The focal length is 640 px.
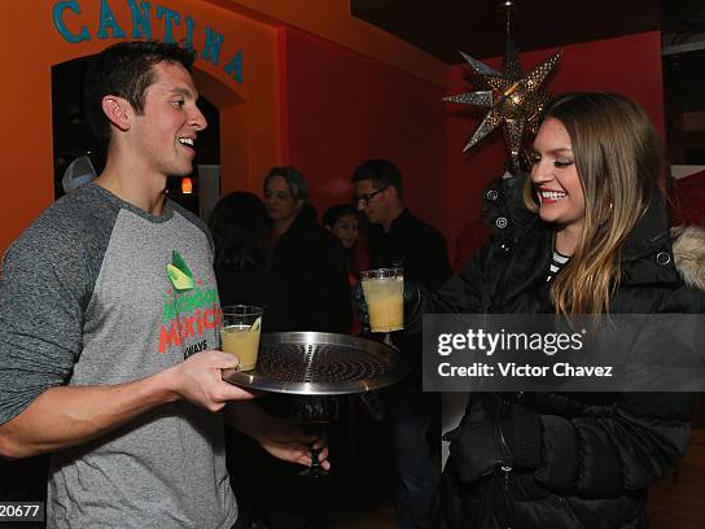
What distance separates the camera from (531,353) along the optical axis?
1700mm

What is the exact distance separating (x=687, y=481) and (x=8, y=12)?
4.98m

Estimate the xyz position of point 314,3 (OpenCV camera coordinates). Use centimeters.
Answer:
(-29, -195, 474)

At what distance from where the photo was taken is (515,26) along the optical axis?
564 centimetres

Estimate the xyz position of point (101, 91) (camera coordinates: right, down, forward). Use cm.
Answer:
(-59, -41, 149)

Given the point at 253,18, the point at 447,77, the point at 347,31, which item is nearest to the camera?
the point at 253,18

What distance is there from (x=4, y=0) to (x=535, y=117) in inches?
177

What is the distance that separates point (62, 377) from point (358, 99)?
455cm

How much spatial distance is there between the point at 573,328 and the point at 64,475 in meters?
1.25

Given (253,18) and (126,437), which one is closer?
(126,437)

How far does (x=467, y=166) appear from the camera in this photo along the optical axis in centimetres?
690

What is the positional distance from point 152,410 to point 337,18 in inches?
171

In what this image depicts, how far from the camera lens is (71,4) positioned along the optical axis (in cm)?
309

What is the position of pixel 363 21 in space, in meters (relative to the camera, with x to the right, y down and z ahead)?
(0.09, -2.07, 5.41)

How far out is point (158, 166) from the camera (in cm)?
150

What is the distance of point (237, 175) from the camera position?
14.7 ft

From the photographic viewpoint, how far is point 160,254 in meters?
1.41

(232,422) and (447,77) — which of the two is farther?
(447,77)

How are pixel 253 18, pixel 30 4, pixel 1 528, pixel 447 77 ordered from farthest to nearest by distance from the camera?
pixel 447 77, pixel 253 18, pixel 30 4, pixel 1 528

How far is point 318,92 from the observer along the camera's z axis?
4.91 metres

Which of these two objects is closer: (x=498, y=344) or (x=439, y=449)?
(x=498, y=344)

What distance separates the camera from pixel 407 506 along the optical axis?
3.28m

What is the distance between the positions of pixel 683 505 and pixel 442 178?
3981mm
